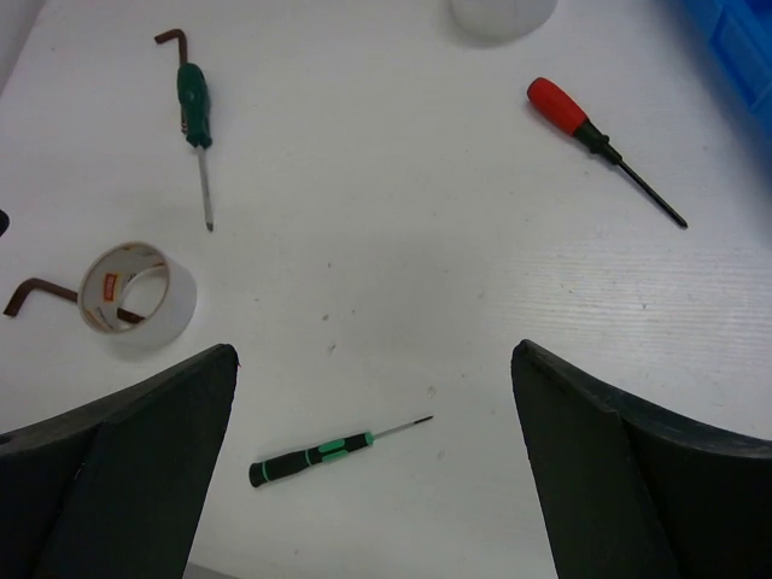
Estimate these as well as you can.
If the camera panned left, would the red-handled screwdriver at (548, 97)'s distance from the centre of the view grow?
yes
When a scanner sweeps this picture from top to bottom, does it reach the translucent tape roll at (122, 265) later than the red-handled screwdriver at (548, 97)?
yes
A tool is carried from the red-handled screwdriver at (548, 97) straight over to the translucent tape roll at (122, 265). Does it head left or right in the picture?
left
Reading the photo as a north-up map, which of the translucent tape roll at (122, 265) or the red-handled screwdriver at (548, 97) would you reach first when walking in from its southern edge?
the translucent tape roll
